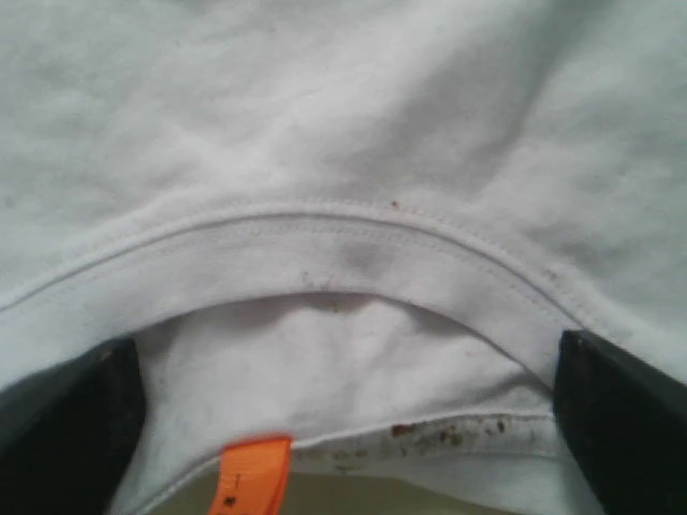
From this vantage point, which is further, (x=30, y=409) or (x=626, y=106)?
(x=626, y=106)

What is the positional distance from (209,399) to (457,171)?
77 millimetres

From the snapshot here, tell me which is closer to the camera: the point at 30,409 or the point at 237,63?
the point at 30,409

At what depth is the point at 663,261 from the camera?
12.6 centimetres

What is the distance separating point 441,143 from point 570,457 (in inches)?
3.06

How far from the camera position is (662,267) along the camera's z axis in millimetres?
126

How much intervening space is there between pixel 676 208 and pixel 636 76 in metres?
0.033

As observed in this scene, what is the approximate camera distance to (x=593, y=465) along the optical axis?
0.105 metres

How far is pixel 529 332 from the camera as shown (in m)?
0.122

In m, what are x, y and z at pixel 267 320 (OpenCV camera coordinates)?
(-0.017, 0.020, 0.119)

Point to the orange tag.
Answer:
(252, 472)

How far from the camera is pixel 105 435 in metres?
0.103

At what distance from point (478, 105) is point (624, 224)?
44 mm

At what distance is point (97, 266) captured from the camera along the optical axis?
115 millimetres

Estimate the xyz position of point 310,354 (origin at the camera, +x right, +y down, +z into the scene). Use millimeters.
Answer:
(-7, 27, 117)

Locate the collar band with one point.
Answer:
(344, 252)

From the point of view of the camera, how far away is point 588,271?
0.126 m

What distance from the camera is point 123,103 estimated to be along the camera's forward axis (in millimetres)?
125
